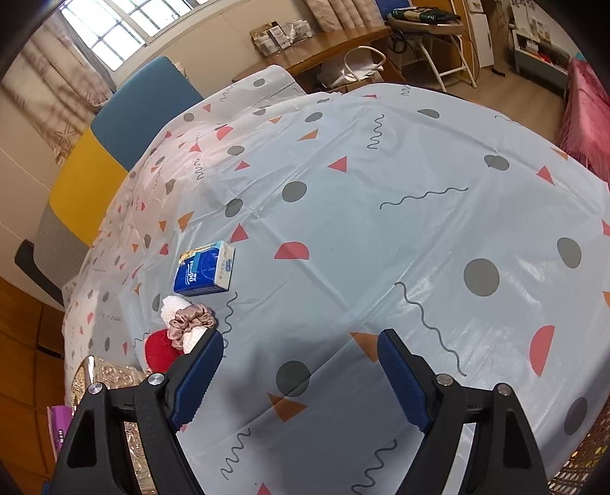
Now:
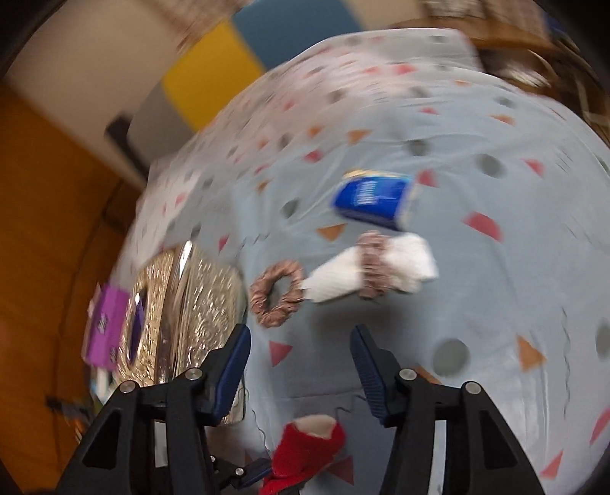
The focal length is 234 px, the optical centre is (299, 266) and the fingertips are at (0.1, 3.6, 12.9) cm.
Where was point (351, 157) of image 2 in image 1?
[184, 242]
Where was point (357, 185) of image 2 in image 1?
[184, 268]
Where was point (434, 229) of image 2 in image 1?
[252, 276]
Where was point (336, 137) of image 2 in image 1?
[172, 227]
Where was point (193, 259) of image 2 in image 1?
[97, 367]
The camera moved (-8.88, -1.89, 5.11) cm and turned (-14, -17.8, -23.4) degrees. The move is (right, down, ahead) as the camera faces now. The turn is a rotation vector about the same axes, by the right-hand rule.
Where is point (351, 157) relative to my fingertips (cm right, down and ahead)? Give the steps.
Same point in image 1: (184, 242)
Lens distortion: too large to triangulate
Estimated depth ≈ 25.8 cm
Right of the camera ≈ 6.3 cm
Down from the camera ≈ -13.2 cm
Offset = (right, down, depth) − fingertips = (6.3, -13.2, 25.8) − (0.1, 3.6, 12.9) = (6.2, -16.8, 12.9) cm
Between the fingers? no
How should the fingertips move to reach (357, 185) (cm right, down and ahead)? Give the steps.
Same point in image 1: (184, 268)
Lens distortion: too large to triangulate
Estimated depth ≈ 21.7 cm
Right of the camera ≈ 5.7 cm
Down from the camera ≈ -8.0 cm
Offset = (right, down, depth) − fingertips = (5.7, -8.0, 21.7) − (0.1, 3.6, 12.9) = (5.6, -11.6, 8.8) cm
Between the fingers? no
